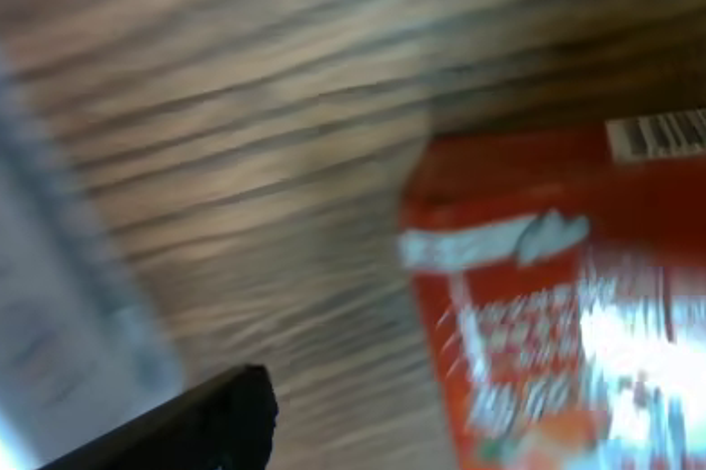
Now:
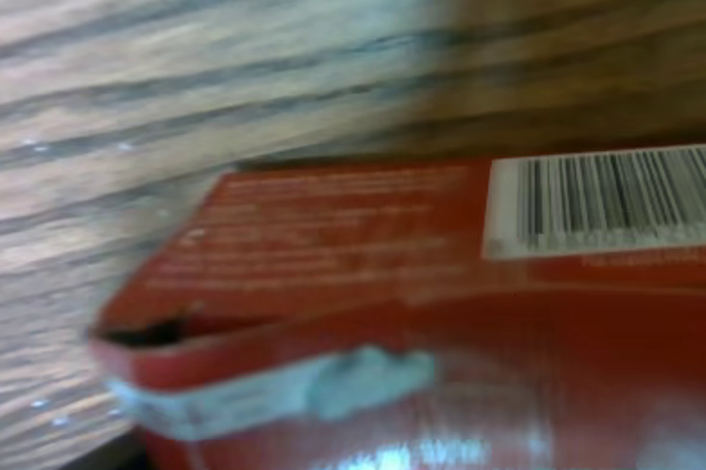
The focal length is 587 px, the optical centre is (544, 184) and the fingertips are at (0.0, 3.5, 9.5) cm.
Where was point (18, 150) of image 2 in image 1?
[293, 133]
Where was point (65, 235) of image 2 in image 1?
[310, 194]
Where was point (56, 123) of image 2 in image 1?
[321, 113]
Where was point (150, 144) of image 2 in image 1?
[378, 125]
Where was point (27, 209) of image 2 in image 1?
[291, 174]
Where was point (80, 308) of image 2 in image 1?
[312, 250]
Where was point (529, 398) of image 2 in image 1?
[646, 249]
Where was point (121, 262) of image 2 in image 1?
[344, 212]
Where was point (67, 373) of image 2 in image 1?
[293, 302]
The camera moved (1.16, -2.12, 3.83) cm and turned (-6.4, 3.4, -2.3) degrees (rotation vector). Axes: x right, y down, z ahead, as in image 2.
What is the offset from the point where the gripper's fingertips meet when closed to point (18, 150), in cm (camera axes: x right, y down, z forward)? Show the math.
Same point in image 1: (293, 133)
Lens distortion: small
Corrected for the turn = (293, 133) rotated by (6.4, -3.4, 2.3) degrees = (250, 52)
Shift in x = 250 - 18 = 232 px
Pixels from centre = 250 - 544 = -294 px
Depth = (focal length · move right - pixels from centre · move ahead) / shift = (587 · 1.16 - (-294) · 3.83) / 232 = (680.92 - (-1126.02)) / 232 = 1806.94 / 232 = 7.8 cm
Right of the camera = (x - centre x) · depth / focal length = (18 - 544) · 7.8 / 587 = -7.0 cm
Down from the camera = (y - centre y) · depth / focal length = (150 - 184) · 7.8 / 587 = -0.5 cm
Offset = (right, down, depth) - fingertips = (-7.0, -0.5, 7.8) - (0.0, 3.5, 9.5) = (-7.0, -4.0, -1.7) cm
Would the fingertips close on that exact spot? no
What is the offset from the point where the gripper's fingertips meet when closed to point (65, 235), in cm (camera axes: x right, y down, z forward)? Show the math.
Same point in image 1: (310, 194)
Lens distortion: small
Corrected for the turn = (310, 194) rotated by (6.4, -3.4, 2.3) degrees = (268, 117)
Shift in x = 268 - 65 = 203 px
Pixels from centre = 268 - 544 = -276 px
Depth = (focal length · move right - pixels from centre · move ahead) / shift = (587 · 1.16 - (-276) · 3.83) / 203 = (680.92 - (-1057.08)) / 203 = 1738 / 203 = 8.6 cm
Right of the camera = (x - centre x) · depth / focal length = (65 - 544) · 8.6 / 587 = -7.0 cm
Down from the camera = (y - centre y) · depth / focal length = (235 - 184) · 8.6 / 587 = 0.7 cm
Offset = (right, down, depth) - fingertips = (-7.0, 0.7, 8.6) - (0.0, 3.5, 9.5) = (-7.0, -2.8, -0.9) cm
Would the fingertips close on that exact spot? no
